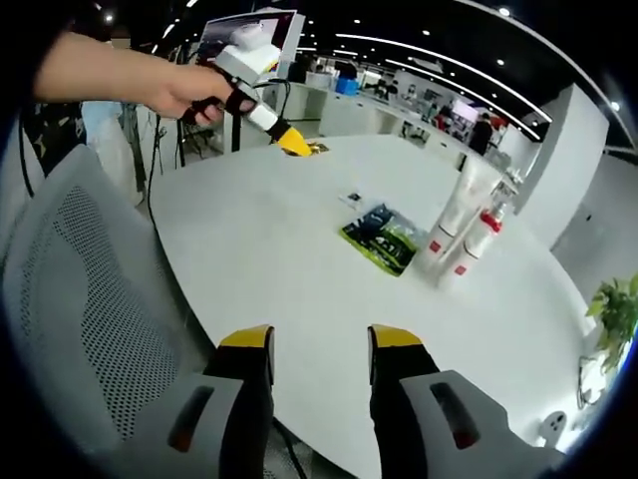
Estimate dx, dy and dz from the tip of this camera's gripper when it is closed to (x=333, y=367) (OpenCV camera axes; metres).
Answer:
(0.001, 0.075, 0.052)

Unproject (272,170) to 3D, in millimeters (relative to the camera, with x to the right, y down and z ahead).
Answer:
(-104, -142, 432)

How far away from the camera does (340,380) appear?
0.559 ft

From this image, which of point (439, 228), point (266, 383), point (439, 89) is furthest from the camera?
point (439, 89)

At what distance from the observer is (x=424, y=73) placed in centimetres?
351.2

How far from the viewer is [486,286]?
1.019 feet

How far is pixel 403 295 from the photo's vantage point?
263mm

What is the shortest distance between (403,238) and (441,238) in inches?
3.63

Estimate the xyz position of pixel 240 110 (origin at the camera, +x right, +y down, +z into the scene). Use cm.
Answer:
(-9.3, -14.6, 20.1)

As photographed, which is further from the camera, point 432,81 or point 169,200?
point 432,81

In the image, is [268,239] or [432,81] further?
[432,81]

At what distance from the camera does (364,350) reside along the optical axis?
198 millimetres

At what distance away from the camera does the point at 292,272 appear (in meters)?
0.256

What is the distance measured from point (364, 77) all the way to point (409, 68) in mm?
1203

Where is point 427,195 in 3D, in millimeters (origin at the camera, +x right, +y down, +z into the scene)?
(296, -114, 528)

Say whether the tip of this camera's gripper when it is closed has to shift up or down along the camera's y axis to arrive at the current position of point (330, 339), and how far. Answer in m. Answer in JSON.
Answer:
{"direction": "down", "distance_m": 0.053}

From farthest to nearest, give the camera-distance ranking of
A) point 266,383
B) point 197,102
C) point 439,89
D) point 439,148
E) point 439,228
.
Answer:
1. point 439,89
2. point 439,148
3. point 439,228
4. point 197,102
5. point 266,383

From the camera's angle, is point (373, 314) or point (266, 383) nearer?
point (266, 383)

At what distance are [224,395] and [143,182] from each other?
2.001 m

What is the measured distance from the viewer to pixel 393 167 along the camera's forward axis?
0.623 metres

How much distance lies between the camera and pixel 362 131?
2.537 m

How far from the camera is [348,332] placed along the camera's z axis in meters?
0.212

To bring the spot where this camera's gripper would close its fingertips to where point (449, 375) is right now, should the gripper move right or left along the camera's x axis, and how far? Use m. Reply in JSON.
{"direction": "right", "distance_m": 0.034}

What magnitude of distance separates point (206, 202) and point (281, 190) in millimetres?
139

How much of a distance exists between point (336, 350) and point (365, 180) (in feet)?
1.314

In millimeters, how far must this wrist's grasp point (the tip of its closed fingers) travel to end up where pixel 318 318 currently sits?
98

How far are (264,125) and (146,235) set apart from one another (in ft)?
0.770
